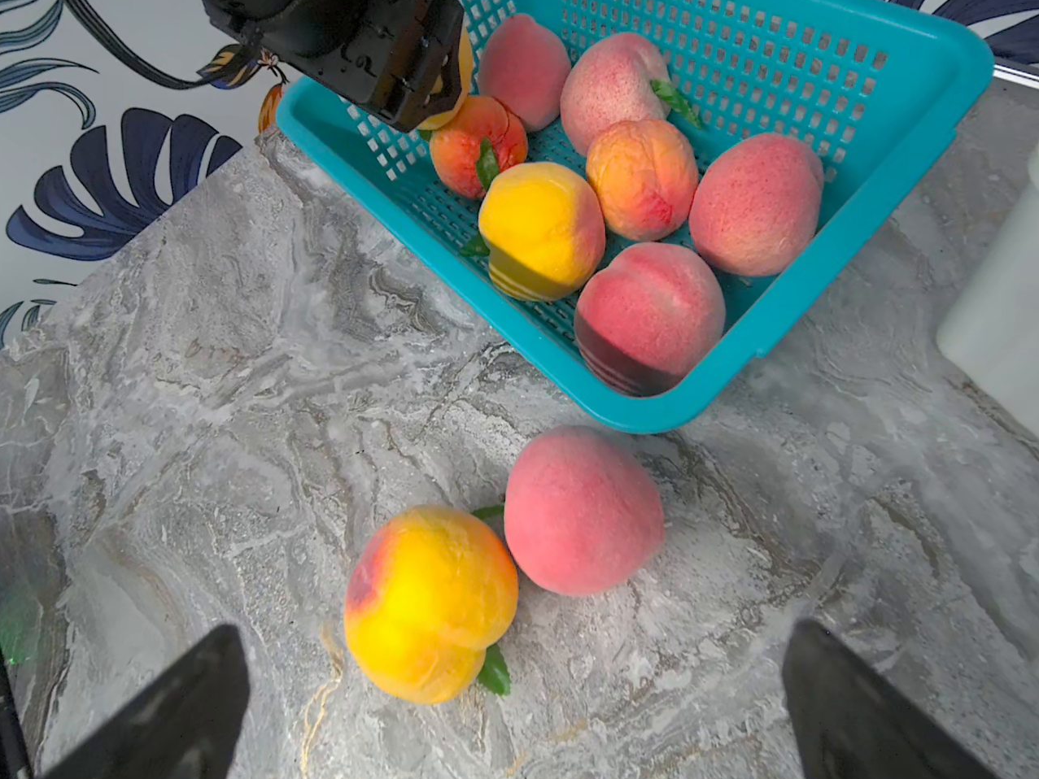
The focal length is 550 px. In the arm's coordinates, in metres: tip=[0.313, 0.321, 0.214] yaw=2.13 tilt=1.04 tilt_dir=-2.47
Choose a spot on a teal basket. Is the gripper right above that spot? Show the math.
Teal basket: at (824, 64)
Spot straight below the gripper: (606, 694)
Error right in the picture ≈ 0.156 m
Error up in the picture ≈ 0.293 m
Picture right, in the arm's axes = (cos(yaw), sin(yaw)) = (cos(2.13), sin(2.13)) = (-0.531, 0.848)
Picture up, in the arm's axes = (-sin(yaw), cos(yaw)) = (-0.848, -0.531)
Move = error right × picture right + error up × picture up = 0.156 × (-0.531, 0.848) + 0.293 × (-0.848, -0.531) = (-0.331, -0.023) m
New position = tip + move = (0.313, 0.321) + (-0.331, -0.023) = (-0.018, 0.298) m
Distance to move = √((-0.331)² + (-0.023)²) = 0.332 m
Lined up (within 0.02 m)? 0.332 ≥ 0.02, so no
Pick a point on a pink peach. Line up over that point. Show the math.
Pink peach: at (585, 511)
Spot straight below the gripper: (606, 694)
Error right in the picture ≈ 0.000 m
Error up in the picture ≈ 0.062 m
Picture right, in the arm's axes = (cos(yaw), sin(yaw)) = (cos(2.13), sin(2.13)) = (-0.531, 0.848)
Picture up, in the arm's axes = (-sin(yaw), cos(yaw)) = (-0.848, -0.531)
Move = error right × picture right + error up × picture up = 0.000 × (-0.531, 0.848) + 0.062 × (-0.848, -0.531) = (-0.053, -0.033) m
New position = tip + move = (0.313, 0.321) + (-0.053, -0.033) = (0.260, 0.288) m
Distance to move = √((-0.053)² + (-0.033)²) = 0.062 m
Lined up before the move (within 0.02 m)? 0.062 ≥ 0.02, so no
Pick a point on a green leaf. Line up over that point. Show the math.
Green leaf: at (667, 92)
Spot straight below the gripper: (606, 694)
Error right in the picture ≈ 0.071 m
Error up in the picture ≈ 0.333 m
Picture right, in the arm's axes = (cos(yaw), sin(yaw)) = (cos(2.13), sin(2.13)) = (-0.531, 0.848)
Picture up, in the arm's axes = (-sin(yaw), cos(yaw)) = (-0.848, -0.531)
Move = error right × picture right + error up × picture up = 0.071 × (-0.531, 0.848) + 0.333 × (-0.848, -0.531) = (-0.320, -0.117) m
New position = tip + move = (0.313, 0.321) + (-0.320, -0.117) = (-0.007, 0.204) m
Distance to move = √((-0.320)² + (-0.117)²) = 0.341 m
Lined up before the move (within 0.02 m)? 0.341 ≥ 0.02, so no
